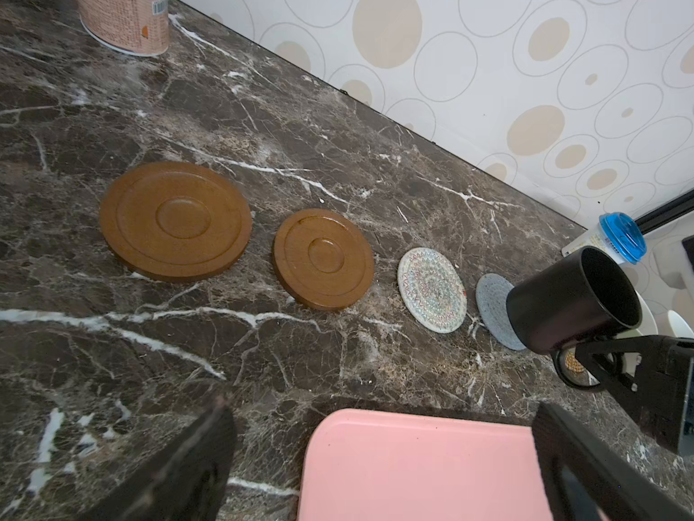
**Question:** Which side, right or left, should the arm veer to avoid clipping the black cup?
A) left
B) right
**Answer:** A)

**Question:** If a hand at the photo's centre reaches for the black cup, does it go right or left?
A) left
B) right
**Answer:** B)

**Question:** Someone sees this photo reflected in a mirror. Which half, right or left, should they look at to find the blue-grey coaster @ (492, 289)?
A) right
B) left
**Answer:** B)

